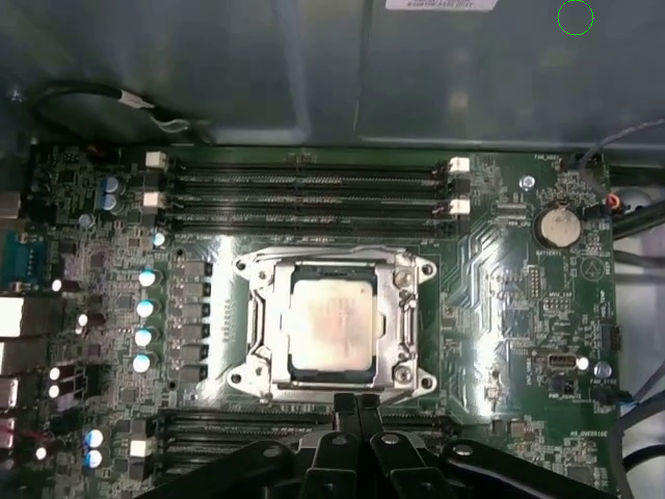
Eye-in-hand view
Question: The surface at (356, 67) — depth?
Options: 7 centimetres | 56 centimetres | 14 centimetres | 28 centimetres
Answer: 14 centimetres

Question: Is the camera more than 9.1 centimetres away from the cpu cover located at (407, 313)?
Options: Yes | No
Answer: Yes

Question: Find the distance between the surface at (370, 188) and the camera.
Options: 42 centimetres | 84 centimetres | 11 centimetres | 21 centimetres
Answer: 21 centimetres

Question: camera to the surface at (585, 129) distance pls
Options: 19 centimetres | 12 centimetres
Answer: 19 centimetres

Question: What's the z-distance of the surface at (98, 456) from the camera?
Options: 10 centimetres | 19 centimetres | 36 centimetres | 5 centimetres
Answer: 19 centimetres

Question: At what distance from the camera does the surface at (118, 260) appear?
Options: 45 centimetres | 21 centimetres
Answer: 21 centimetres

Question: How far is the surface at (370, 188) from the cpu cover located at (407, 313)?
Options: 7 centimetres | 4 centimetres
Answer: 7 centimetres

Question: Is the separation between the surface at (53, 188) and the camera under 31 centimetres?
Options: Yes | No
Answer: Yes

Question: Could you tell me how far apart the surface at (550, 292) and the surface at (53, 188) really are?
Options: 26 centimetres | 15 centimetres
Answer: 26 centimetres

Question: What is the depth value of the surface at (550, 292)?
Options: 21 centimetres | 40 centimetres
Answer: 21 centimetres

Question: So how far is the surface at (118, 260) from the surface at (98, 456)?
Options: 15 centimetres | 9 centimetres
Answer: 9 centimetres

